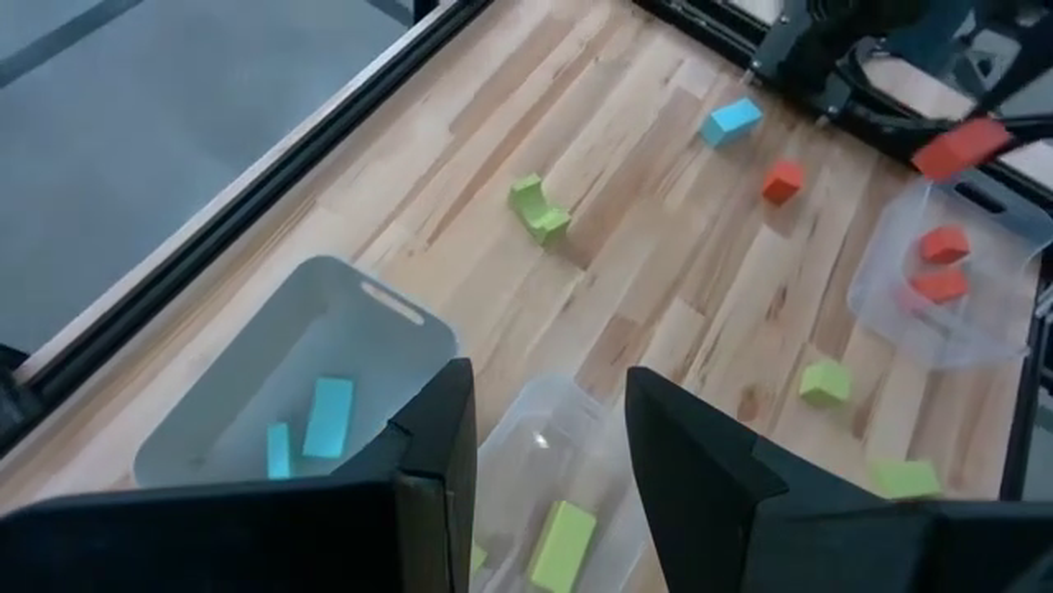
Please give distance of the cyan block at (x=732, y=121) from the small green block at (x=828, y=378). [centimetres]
Best guess: 29.8 centimetres.
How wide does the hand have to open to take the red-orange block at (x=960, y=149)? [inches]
It measures about 1.3 inches.
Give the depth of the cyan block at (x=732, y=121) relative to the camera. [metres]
The depth is 0.599 metres.
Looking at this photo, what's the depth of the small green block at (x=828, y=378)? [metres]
It's about 0.495 metres away.
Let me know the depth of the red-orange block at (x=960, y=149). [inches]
The depth is 16.4 inches.
